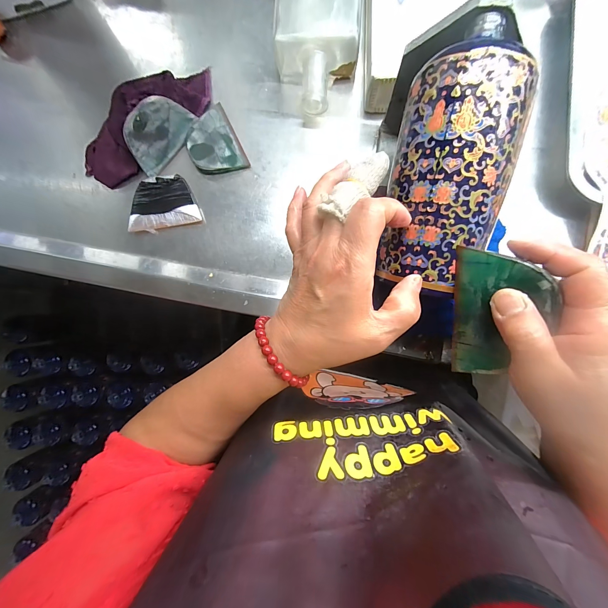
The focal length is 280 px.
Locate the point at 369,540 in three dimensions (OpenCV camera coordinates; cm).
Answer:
(3.4, 12.4, 14.8)

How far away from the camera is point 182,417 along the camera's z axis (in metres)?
0.232

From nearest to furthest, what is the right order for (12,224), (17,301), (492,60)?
1. (492,60)
2. (12,224)
3. (17,301)

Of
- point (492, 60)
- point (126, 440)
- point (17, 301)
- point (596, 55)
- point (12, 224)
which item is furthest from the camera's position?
point (17, 301)

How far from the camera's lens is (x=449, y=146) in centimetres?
18.2

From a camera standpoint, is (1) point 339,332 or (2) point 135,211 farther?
(2) point 135,211

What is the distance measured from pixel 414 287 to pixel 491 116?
11.4 cm

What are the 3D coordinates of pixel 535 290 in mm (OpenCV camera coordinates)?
(143, -9, 174)

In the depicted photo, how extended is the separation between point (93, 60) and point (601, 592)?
2.186 feet

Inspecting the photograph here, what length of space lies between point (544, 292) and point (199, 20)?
0.482 m

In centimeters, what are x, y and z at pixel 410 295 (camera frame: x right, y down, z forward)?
(7.0, -0.6, 18.6)

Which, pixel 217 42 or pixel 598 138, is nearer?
pixel 598 138

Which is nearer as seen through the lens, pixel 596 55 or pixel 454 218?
pixel 454 218

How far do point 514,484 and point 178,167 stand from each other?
16.91 inches

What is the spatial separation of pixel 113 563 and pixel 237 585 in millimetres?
79

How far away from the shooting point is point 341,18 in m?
0.286

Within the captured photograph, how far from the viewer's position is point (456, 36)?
0.678ft

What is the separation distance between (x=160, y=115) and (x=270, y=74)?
0.138 metres

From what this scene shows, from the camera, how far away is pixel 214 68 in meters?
0.343

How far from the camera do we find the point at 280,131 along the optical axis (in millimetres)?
329

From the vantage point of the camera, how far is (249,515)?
16.3 centimetres

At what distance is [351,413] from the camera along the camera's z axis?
0.227 meters

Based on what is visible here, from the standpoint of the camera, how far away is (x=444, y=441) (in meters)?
0.187
